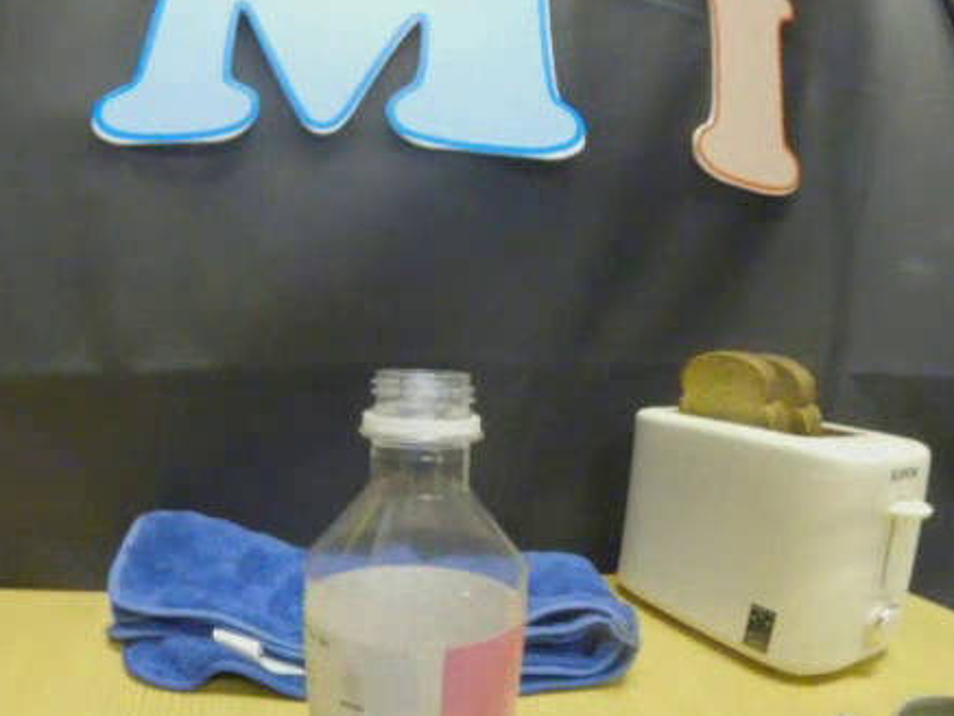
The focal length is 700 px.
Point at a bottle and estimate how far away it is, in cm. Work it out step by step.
Pixel: (420, 577)
Opposite edges: (308, 650), (520, 650)
Size in the image = 520 - 308 = 212 px
Real size ≈ 5.4 cm
Distance from the camera = focal length · real size / size in the image = 700 · 5.4 / 212 = 17.8 cm
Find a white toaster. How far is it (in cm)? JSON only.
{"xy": [769, 544], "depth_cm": 39.4}
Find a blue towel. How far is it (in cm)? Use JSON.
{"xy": [206, 577], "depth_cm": 42.7}
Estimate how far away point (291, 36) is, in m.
0.423
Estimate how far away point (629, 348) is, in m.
0.543
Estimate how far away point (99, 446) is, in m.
0.462
